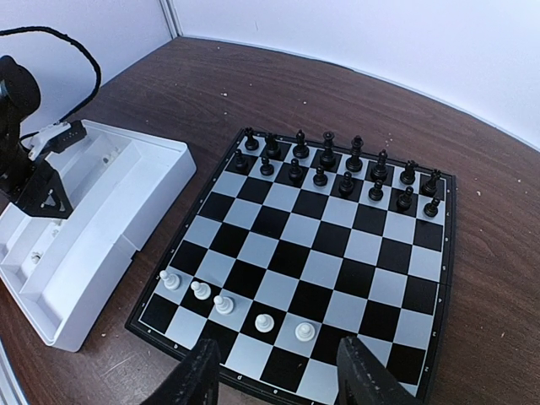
The gap between the jaw tips and the tray at x=110, y=211 is about 13in.
